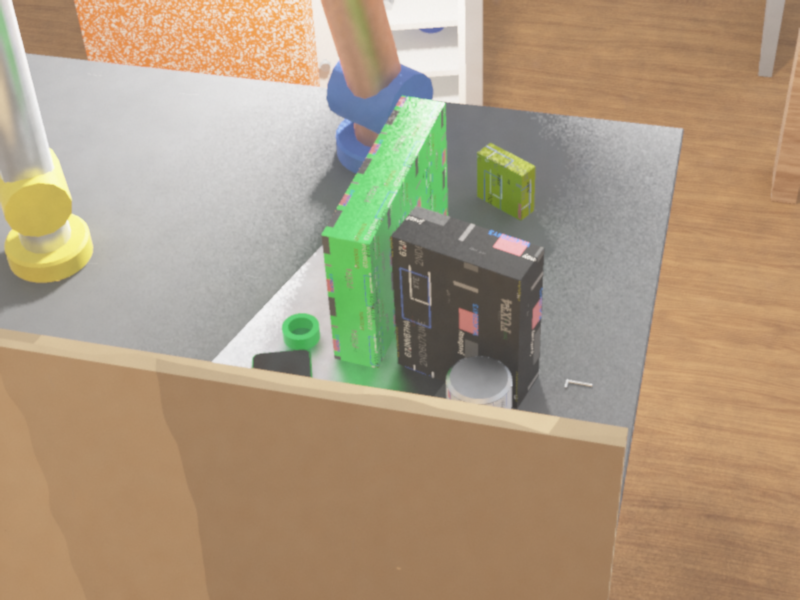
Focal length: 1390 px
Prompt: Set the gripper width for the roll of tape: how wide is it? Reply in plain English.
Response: Just about 0.05 m.

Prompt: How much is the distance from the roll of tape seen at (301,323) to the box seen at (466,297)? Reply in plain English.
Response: It comes to 0.28 m.

